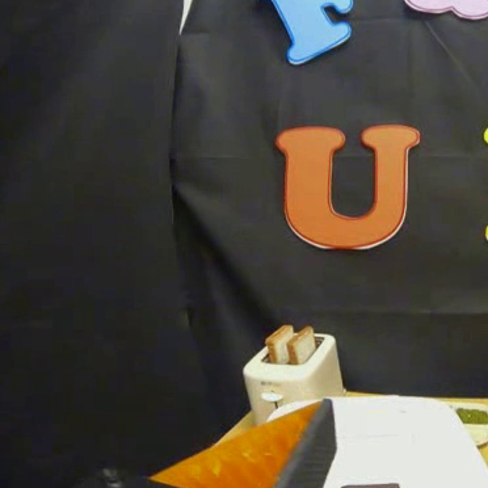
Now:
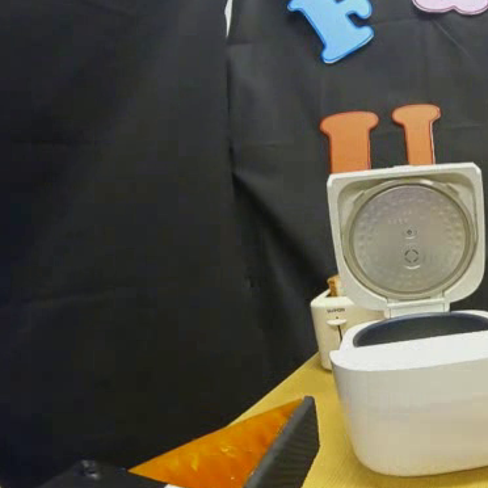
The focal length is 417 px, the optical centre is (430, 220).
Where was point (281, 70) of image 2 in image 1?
[239, 68]
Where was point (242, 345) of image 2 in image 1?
[177, 382]
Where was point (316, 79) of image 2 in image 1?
[278, 82]
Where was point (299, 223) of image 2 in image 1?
[245, 254]
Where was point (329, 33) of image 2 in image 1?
[300, 28]
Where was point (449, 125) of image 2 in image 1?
[429, 153]
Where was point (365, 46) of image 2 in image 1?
[339, 47]
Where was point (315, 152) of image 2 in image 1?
[268, 172]
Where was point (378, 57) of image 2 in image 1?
[354, 61]
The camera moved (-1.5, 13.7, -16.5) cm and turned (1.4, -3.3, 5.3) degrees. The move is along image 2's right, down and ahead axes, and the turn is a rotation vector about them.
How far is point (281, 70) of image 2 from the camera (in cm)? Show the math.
Match in image 1: (239, 68)
Lens distortion: too large to triangulate
Depth ≈ 104.7 cm
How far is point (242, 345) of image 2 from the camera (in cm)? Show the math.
Match in image 1: (177, 382)
Lens distortion: too large to triangulate
Depth ≈ 98.3 cm
